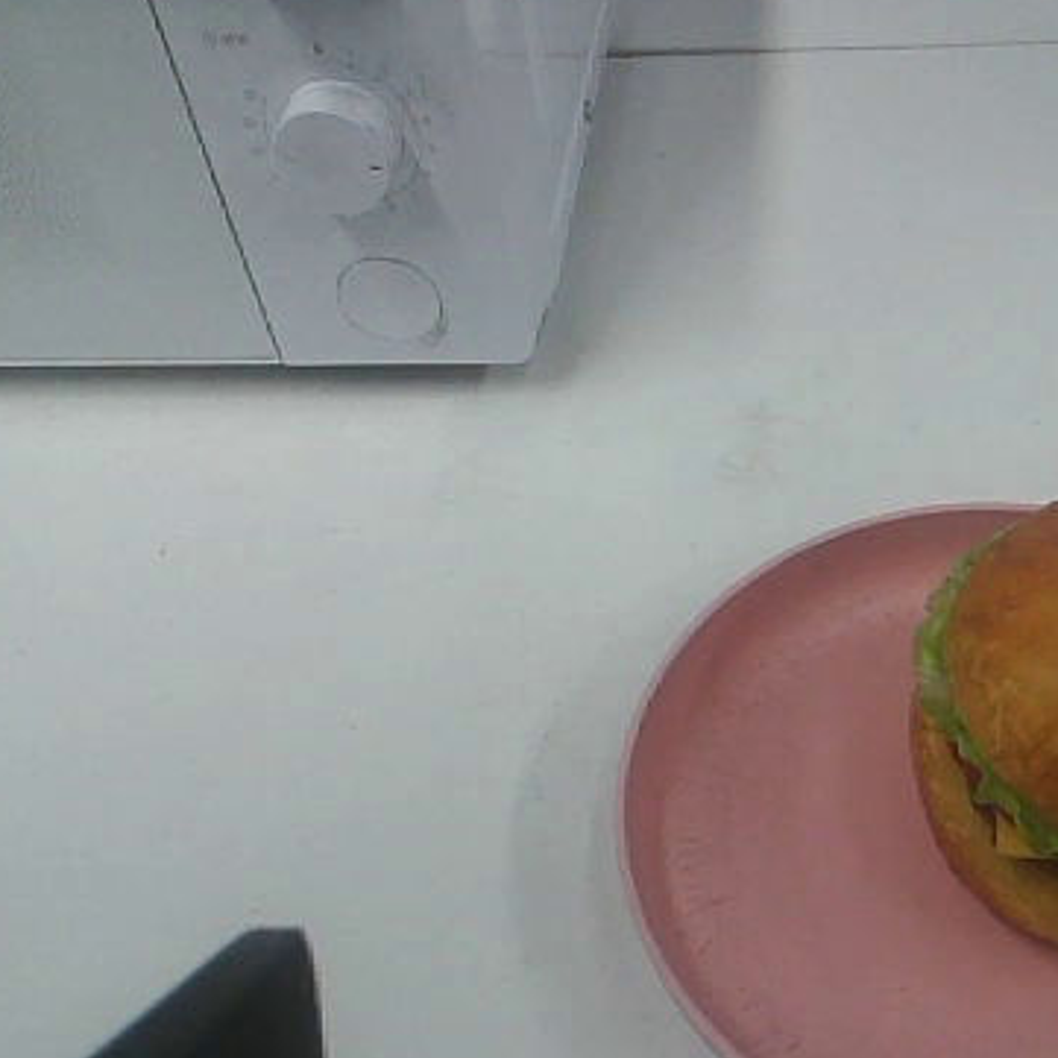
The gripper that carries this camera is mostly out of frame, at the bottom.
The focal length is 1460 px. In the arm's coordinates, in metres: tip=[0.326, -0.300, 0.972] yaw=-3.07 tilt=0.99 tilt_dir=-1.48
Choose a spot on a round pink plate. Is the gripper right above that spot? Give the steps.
Round pink plate: at (772, 863)
Where the gripper would land: below the picture
Offset right in the picture ≈ 0.015 m
Offset up in the picture ≈ 0.138 m
Picture right, in the arm's axes = (cos(yaw), sin(yaw)) = (cos(-3.07), sin(-3.07)) = (-0.997, -0.072)
Picture up, in the arm's axes = (-sin(yaw), cos(yaw)) = (0.072, -0.997)
Move = offset right * picture right + offset up * picture up = 0.015 * (-0.997, -0.072) + 0.138 * (0.072, -0.997) = (-0.005, -0.139) m
Target = tip + move = (0.326, -0.300) + (-0.005, -0.139) = (0.321, -0.439) m
Length of the move = sqrt((-0.005)^2 + (-0.139)^2) = 0.139 m
Lined up (within 0.02 m)? 0.139 >= 0.02, so no
